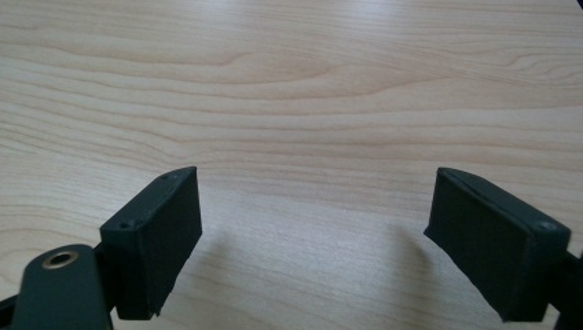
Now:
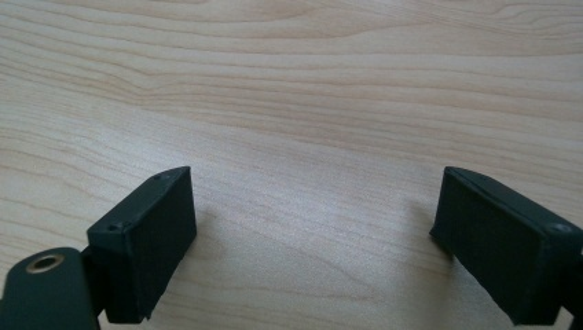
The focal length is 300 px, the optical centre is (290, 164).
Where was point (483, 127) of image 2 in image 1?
[521, 184]
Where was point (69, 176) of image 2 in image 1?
hidden
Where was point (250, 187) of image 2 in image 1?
[297, 262]
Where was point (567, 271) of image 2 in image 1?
on the gripper
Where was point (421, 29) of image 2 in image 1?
[443, 83]
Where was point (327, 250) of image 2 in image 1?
out of view
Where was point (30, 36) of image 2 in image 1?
[59, 105]
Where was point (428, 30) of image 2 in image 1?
[450, 85]
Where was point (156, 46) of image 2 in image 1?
[184, 110]
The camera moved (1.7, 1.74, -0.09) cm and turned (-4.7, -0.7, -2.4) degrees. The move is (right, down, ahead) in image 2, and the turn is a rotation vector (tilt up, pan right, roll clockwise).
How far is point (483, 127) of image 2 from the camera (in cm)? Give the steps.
Match in image 1: (521, 184)
Lens distortion: small
With the camera's turn undone = (521, 184) rotated by (4.7, 0.7, 2.4) degrees = (526, 169)
Shift in x = 526 - 483 = 43 px
Pixels from centre = 526 - 290 = 236 px
Depth = (focal length × move right - pixels from centre × move ahead) / shift = (300 × 1.7 - 236 × (-0.09)) / 43 = (510 - (-21.24)) / 43 = 531.24 / 43 = 12.4 cm
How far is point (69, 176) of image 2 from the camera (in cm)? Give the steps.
Match in image 1: hidden, so can't triangulate
Depth by eye ≈ 11.1 cm
